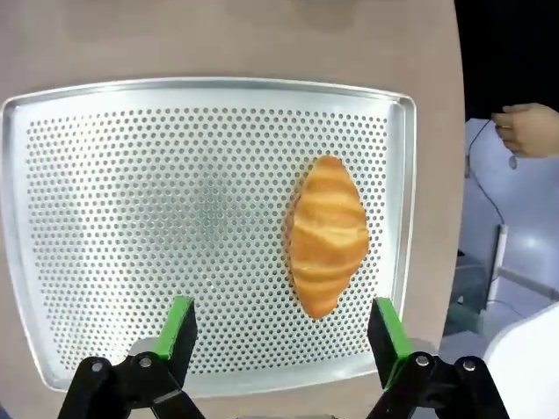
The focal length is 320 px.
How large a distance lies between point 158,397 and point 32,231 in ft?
0.842

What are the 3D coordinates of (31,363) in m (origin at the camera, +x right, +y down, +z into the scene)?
(-0.282, 0.172, 0.249)

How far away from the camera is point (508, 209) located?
4.850 feet

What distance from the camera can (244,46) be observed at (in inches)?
10.19

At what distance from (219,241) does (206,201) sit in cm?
3.6

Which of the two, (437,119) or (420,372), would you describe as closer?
(420,372)

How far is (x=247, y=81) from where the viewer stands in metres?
0.253

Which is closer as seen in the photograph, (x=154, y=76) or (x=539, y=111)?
(x=154, y=76)

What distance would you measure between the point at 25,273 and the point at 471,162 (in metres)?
1.687

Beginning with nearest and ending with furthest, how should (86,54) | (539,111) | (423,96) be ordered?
(86,54)
(423,96)
(539,111)

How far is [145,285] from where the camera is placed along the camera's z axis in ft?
0.875

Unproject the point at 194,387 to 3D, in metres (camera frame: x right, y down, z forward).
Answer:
(-0.088, 0.184, 0.286)

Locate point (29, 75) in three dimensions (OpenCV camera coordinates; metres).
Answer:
(-0.238, -0.130, 0.216)

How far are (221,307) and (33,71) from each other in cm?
29.4

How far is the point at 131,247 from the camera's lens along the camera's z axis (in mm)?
260

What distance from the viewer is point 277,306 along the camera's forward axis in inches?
11.79

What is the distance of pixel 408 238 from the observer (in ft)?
1.012

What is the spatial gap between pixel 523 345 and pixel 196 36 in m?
0.679

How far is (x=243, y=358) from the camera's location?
0.973 feet

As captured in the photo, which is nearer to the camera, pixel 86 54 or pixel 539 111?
pixel 86 54

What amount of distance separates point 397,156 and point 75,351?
0.390m

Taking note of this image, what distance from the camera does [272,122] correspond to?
0.271 meters

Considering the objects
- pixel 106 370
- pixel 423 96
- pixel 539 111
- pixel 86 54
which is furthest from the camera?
pixel 539 111
